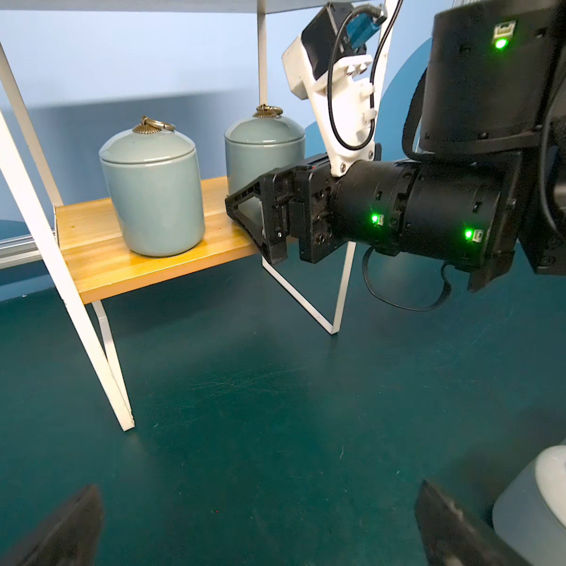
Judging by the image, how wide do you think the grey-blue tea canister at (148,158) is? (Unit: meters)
In reality, the grey-blue tea canister at (148,158) is 0.07 m wide.

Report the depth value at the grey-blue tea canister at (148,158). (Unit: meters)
The grey-blue tea canister at (148,158) is at a depth of 0.23 m.

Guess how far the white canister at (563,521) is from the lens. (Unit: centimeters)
Along the camera's viewing axis, the white canister at (563,521) is 19 cm out.

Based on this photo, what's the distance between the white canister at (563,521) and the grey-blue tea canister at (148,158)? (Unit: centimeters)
A straight line from the white canister at (563,521) to the grey-blue tea canister at (148,158) would be 35 cm long.

